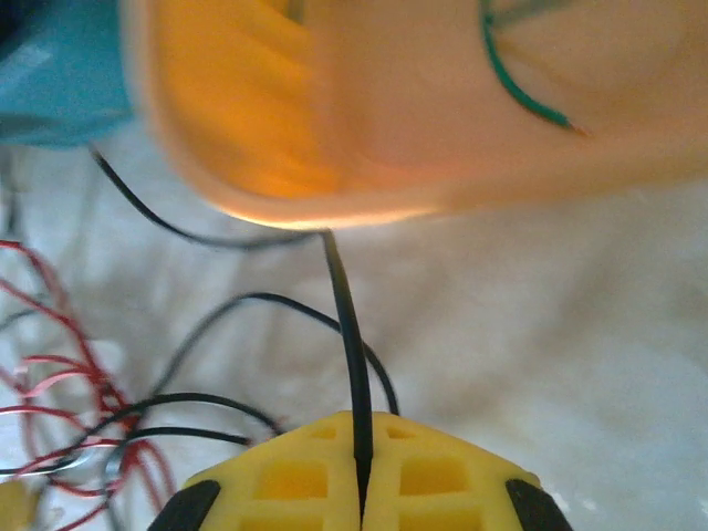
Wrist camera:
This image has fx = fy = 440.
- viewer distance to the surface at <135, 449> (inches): 7.8
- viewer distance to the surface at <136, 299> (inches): 7.9
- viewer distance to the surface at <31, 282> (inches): 9.4
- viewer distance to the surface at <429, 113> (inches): 5.4
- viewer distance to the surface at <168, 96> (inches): 4.1
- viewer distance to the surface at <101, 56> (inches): 5.5
